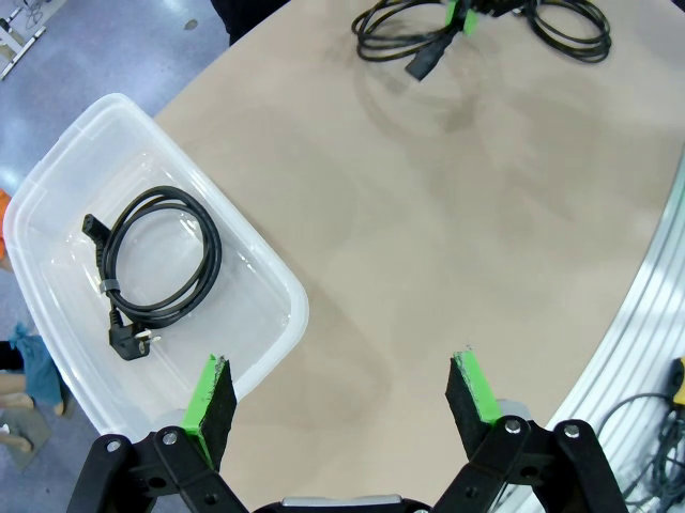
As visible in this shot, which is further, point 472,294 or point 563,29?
point 563,29

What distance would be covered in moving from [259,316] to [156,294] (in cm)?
12.5

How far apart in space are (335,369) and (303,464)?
104mm

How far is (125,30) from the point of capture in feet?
5.57

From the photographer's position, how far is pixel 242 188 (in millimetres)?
421

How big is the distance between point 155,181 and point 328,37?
0.967ft

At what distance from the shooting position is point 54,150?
0.33m

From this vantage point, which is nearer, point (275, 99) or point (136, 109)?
point (136, 109)

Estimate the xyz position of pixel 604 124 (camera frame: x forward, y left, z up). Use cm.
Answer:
(41.1, -35.1, 18.5)

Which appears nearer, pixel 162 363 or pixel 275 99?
pixel 162 363

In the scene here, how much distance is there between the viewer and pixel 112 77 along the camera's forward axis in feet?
5.30

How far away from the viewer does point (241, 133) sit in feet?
1.44

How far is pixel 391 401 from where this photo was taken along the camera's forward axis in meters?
0.36

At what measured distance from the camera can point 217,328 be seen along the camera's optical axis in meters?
0.39

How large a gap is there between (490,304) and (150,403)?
373 mm

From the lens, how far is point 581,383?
1.568 feet

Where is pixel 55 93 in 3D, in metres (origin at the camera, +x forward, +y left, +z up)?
(1.645, 1.658, 0.981)
